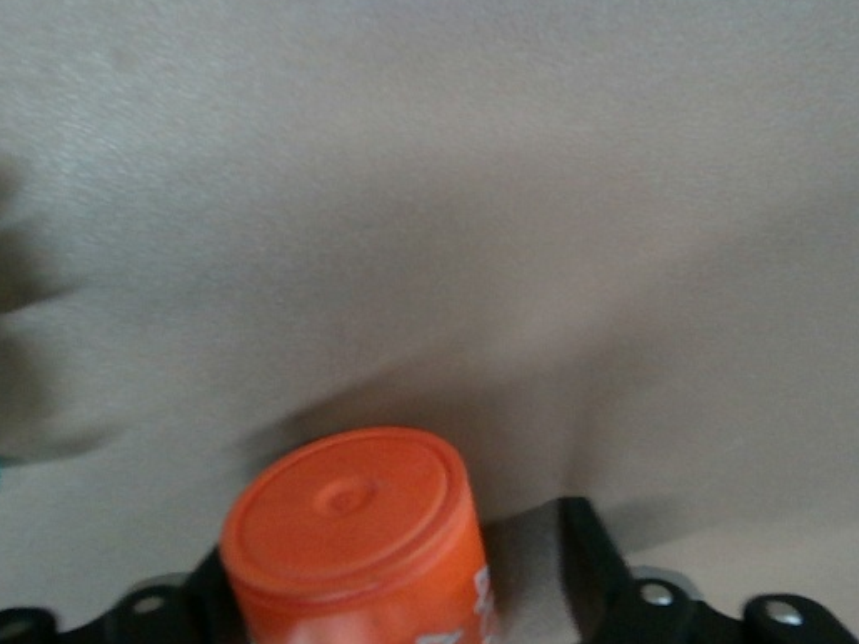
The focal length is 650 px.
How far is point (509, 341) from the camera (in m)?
0.13
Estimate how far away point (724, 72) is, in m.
0.11
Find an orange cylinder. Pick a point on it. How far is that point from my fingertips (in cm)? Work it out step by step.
Where the fingertips would meet: at (423, 523), depth ≈ 16.4 cm
Orange cylinder: at (352, 551), depth ≈ 10.9 cm
Ahead = object depth − fingertip depth = 10.9 − 16.4 = -5.5 cm
Right of the fingertips ≈ -0.8 cm
Down from the fingertips ≈ -1.6 cm
Total distance = √(ahead² + right² + down²) = √((-5.5)² + (-0.8)² + (-1.6)²) = 5.8 cm
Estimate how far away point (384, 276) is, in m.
0.13
